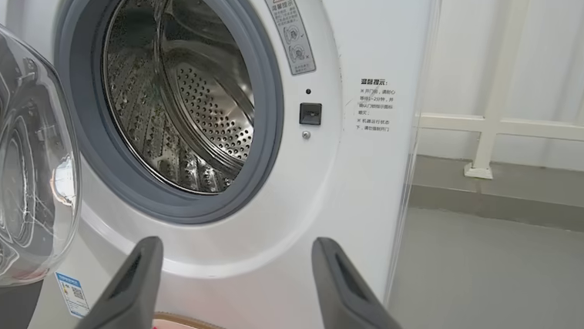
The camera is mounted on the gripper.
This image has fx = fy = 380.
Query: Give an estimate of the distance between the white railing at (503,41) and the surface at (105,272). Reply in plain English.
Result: Roughly 40.6 inches in a straight line.
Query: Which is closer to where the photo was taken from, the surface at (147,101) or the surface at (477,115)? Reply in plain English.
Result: The surface at (147,101) is closer.
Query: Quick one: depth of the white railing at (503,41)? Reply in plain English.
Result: Roughly 39.9 inches from the viewpoint.
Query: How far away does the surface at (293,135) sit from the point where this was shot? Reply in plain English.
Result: The surface at (293,135) sits about 15.9 inches away.
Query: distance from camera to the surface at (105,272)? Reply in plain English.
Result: 22.5 inches or so.
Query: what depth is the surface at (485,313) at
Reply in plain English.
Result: Around 30.3 inches.
